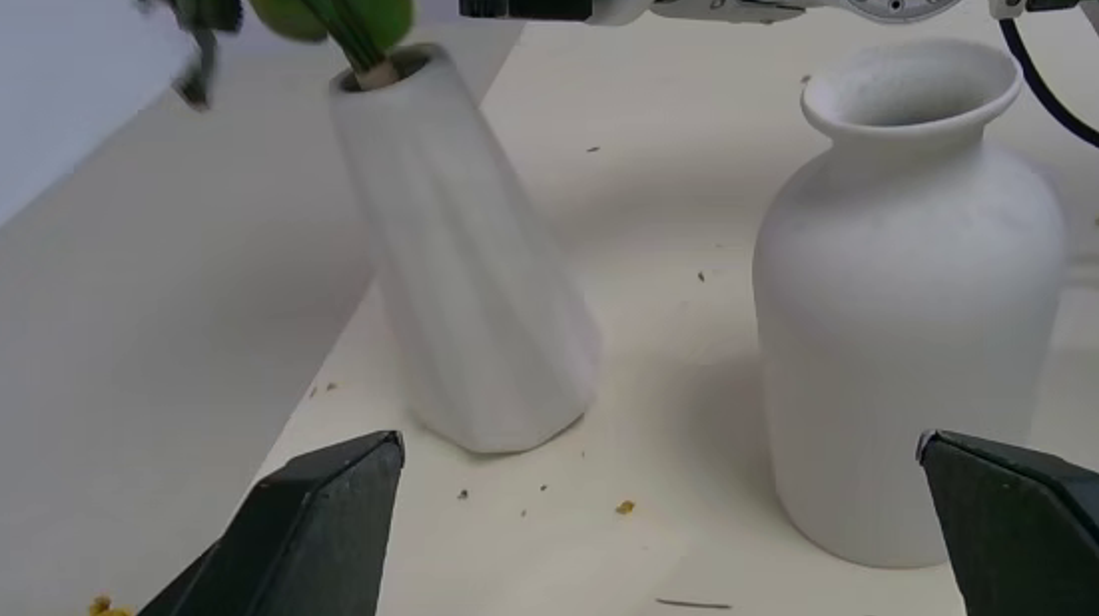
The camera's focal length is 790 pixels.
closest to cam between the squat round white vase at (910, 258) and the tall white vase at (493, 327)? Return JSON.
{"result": "squat round white vase"}
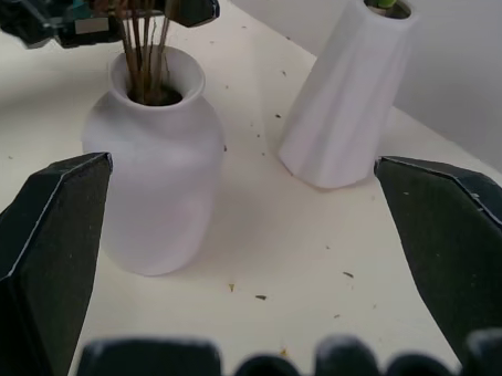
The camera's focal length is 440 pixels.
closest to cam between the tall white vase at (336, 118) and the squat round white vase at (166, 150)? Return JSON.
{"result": "squat round white vase"}
